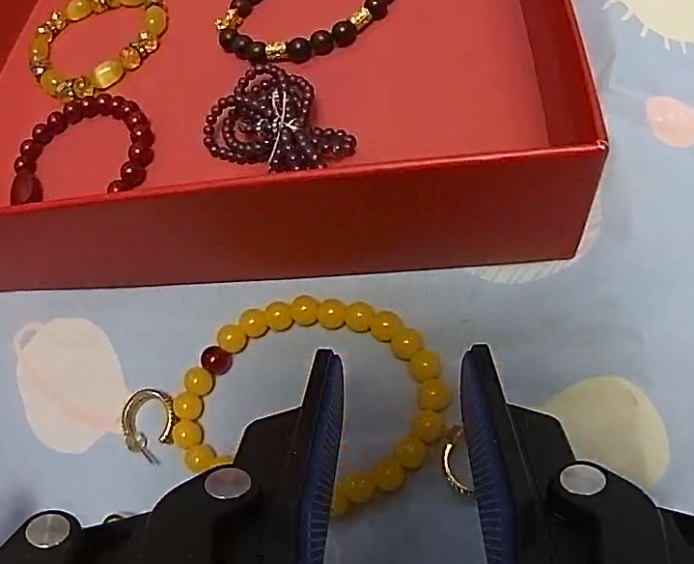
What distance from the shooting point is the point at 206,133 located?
18.5 centimetres

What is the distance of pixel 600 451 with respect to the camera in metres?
0.126

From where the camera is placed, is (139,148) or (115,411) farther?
(139,148)

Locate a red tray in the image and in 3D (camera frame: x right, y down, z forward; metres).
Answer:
(202,239), at (-0.035, -0.010, 0.140)

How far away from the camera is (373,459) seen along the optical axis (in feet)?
0.456

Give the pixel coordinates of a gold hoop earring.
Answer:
[146,419]

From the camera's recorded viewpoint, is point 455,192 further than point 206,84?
No

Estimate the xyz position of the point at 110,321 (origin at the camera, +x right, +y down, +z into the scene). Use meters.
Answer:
(-0.071, 0.013, 0.170)

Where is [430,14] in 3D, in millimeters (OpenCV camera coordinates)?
(28, -91, 189)

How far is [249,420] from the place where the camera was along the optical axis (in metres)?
0.150

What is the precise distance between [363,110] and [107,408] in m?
0.117

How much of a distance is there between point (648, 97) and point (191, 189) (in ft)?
0.426

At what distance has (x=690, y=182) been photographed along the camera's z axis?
0.144 meters

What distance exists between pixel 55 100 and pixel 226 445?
0.162m

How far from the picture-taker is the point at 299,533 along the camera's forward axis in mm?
77

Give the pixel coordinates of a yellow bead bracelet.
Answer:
[301,320]

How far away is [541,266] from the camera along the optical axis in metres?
0.147

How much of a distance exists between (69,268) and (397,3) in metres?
0.141

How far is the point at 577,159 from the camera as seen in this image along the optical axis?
0.104 meters

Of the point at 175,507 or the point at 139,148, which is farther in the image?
the point at 139,148
